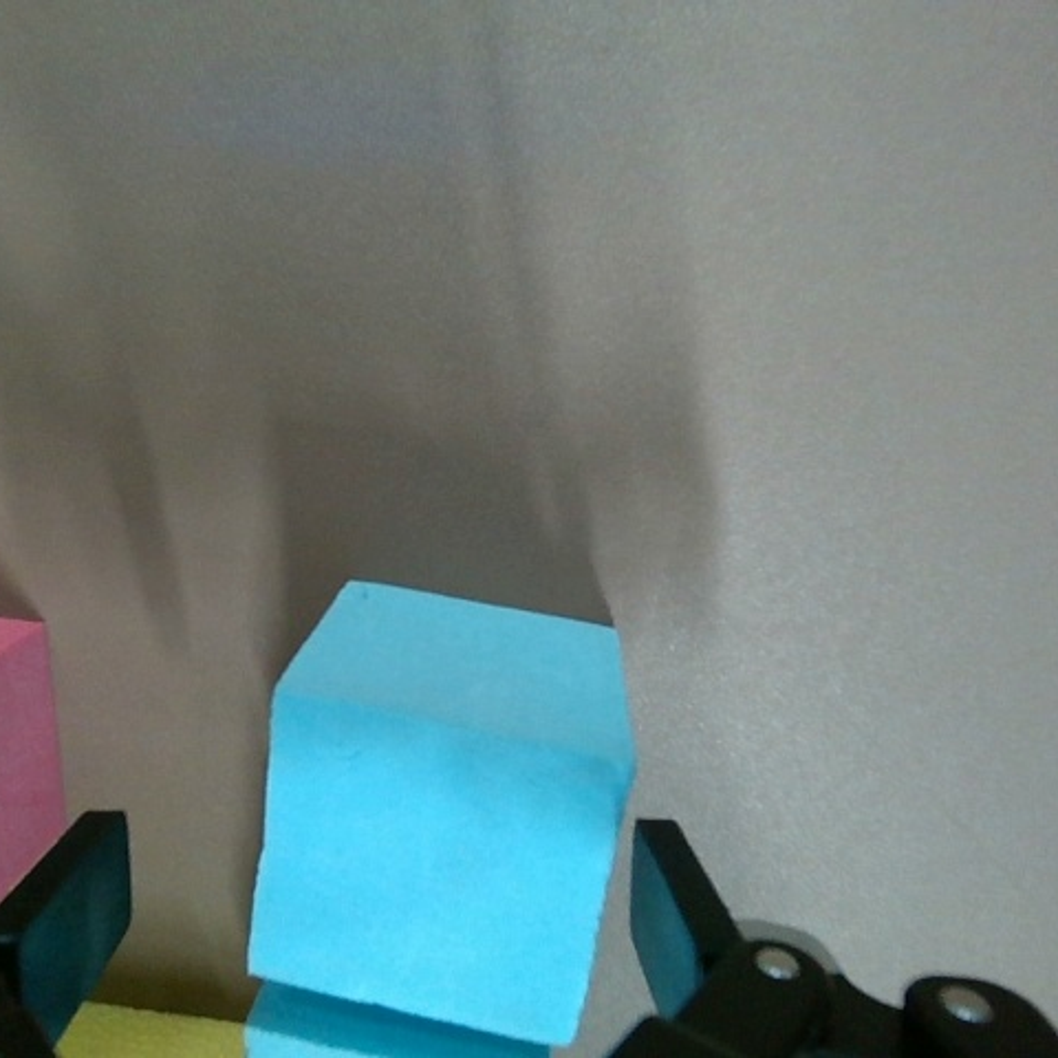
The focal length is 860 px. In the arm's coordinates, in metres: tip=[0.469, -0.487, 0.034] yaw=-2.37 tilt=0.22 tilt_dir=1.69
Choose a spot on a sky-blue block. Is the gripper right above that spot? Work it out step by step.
Sky-blue block: pixel (444, 825)
Where the gripper would land: (383, 861)
Gap right in the picture ≈ 0.015 m
Gap up in the picture ≈ 0.022 m
Picture right, in the arm's axes = (cos(yaw), sin(yaw)) = (cos(-2.37), sin(-2.37)) = (-0.717, -0.697)
Picture up, in the arm's axes = (-sin(yaw), cos(yaw)) = (0.697, -0.717)
Move = gap right * picture right + gap up * picture up = 0.015 * (-0.717, -0.697) + 0.022 * (0.697, -0.717) = (0.005, -0.026) m
New position = tip + move = (0.469, -0.487) + (0.005, -0.026) = (0.474, -0.513) m
Length of the move = sqrt(0.005^2 + (-0.026)^2) = 0.026 m
Lined up (within 0.02 m)? 0.026 >= 0.02, so no
